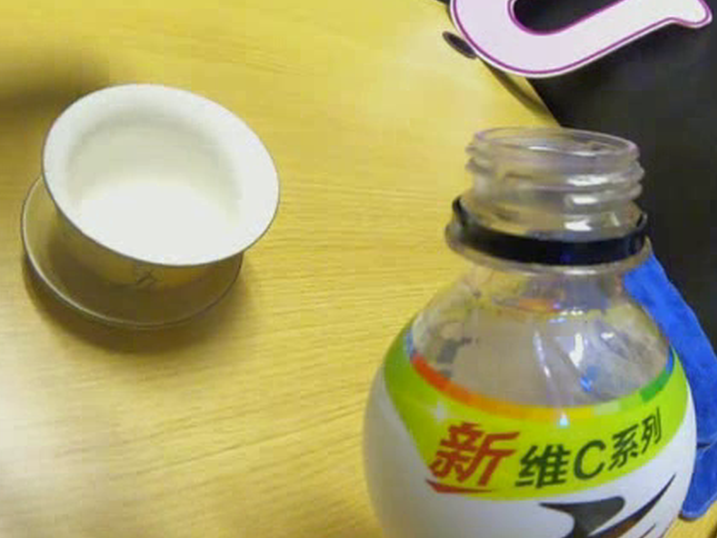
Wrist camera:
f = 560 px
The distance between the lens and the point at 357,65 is 458 mm.
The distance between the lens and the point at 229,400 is 211 mm.
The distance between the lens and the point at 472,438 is 73 mm.
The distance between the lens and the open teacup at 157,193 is 224 mm.
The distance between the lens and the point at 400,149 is 405 mm.
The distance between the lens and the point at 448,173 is 420 mm.
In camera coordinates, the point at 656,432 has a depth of 71 mm.
